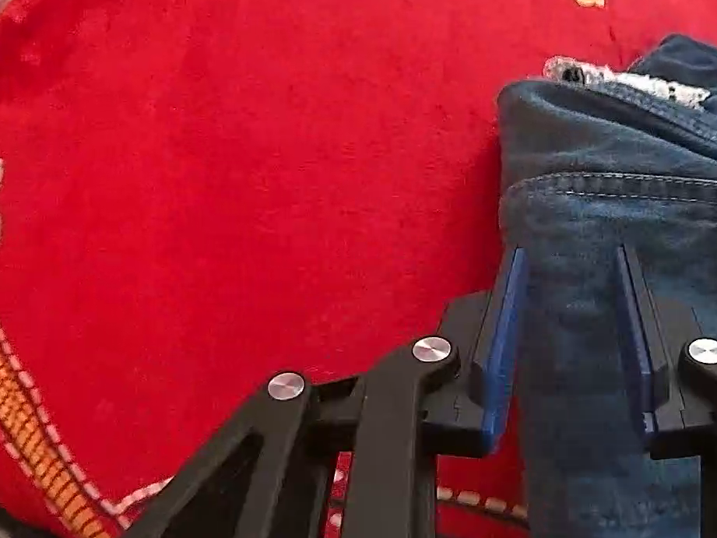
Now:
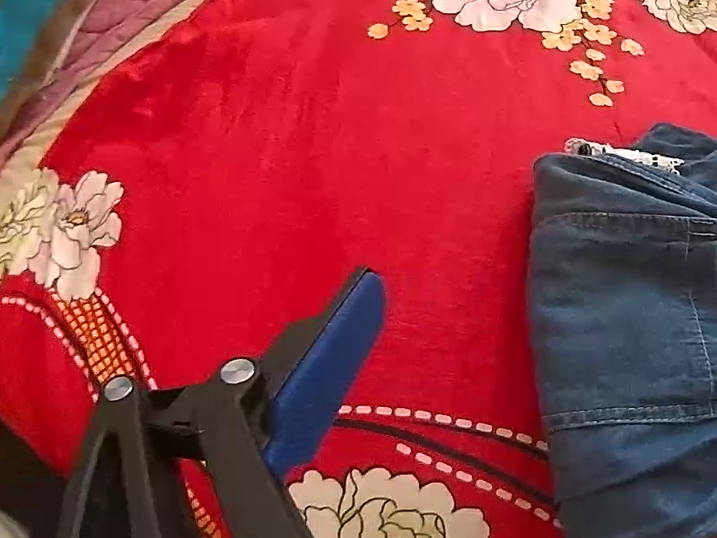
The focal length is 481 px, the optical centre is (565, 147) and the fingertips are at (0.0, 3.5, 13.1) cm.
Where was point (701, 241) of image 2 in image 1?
out of view
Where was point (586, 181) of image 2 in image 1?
[586, 121]
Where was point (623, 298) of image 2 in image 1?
[652, 304]
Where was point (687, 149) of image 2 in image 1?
[707, 71]
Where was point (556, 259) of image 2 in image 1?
[550, 243]
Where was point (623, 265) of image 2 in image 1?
[651, 254]
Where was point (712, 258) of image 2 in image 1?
out of view
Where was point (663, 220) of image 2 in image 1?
[708, 187]
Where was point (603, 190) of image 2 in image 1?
[614, 137]
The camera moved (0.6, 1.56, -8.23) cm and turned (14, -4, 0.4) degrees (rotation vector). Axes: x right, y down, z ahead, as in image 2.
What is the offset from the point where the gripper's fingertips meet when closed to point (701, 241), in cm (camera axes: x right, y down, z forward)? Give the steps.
In image 1: out of view, so can't triangulate
Estimated depth: about 20.5 cm
Right of the camera: about 6.1 cm
Down from the camera: about 4.2 cm
Offset = (right, down, depth) - fingertips = (6.1, 4.2, 20.5) - (0.0, 3.5, 13.1) = (6.1, 0.7, 7.4) cm
Is that point where the fingertips would close? no
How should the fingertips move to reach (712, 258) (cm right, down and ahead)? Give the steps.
In image 1: out of view, so can't triangulate
Estimated depth: about 20.1 cm
Right of the camera: about 6.5 cm
Down from the camera: about 4.9 cm
Offset = (right, down, depth) - fingertips = (6.5, 4.9, 20.1) - (0.0, 3.5, 13.1) = (6.5, 1.4, 7.0) cm
Is that point where the fingertips would close? no
